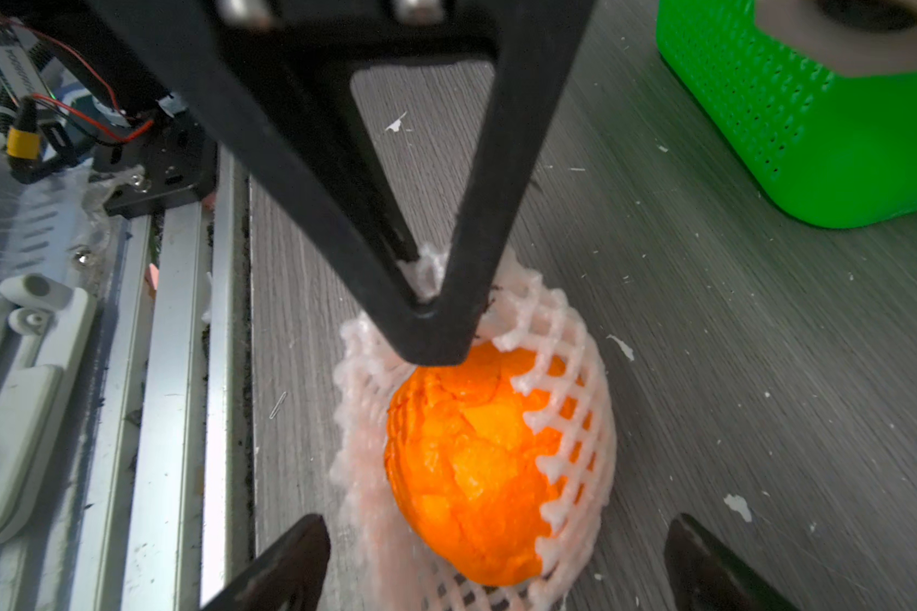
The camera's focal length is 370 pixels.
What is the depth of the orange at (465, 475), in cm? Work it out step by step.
Actual size ≈ 4.8 cm
Edge pixels: (396, 500), (560, 442)
Apparent size = √((560 − 396)² + (500 − 442)²) = 174 px
Distance from the camera = focal length × actual size / apparent size = 370 × 4.8 / 174 = 10.2 cm
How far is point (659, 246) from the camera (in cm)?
20.1
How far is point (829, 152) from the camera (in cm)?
16.3
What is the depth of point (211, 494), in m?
0.159
